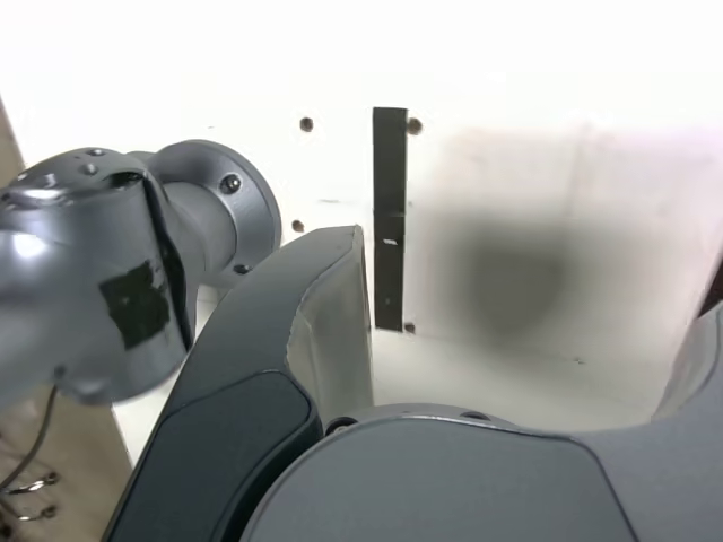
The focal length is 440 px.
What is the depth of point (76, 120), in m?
0.305
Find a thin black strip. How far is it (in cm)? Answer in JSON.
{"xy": [390, 119], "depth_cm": 24.7}
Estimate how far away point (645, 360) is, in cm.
27.0
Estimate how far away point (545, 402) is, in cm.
30.5
